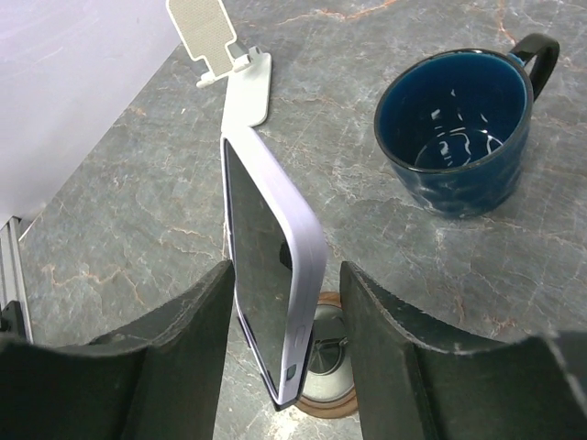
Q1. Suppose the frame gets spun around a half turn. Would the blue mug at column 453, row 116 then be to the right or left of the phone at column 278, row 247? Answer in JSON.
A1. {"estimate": "left"}

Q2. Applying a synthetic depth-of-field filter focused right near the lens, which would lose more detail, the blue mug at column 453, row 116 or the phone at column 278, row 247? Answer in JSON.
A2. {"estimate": "the blue mug"}

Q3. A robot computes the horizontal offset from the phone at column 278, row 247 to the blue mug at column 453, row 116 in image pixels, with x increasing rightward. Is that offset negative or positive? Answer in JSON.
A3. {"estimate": "positive"}

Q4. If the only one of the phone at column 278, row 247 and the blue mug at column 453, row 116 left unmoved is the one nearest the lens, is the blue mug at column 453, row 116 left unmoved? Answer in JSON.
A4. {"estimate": "no"}

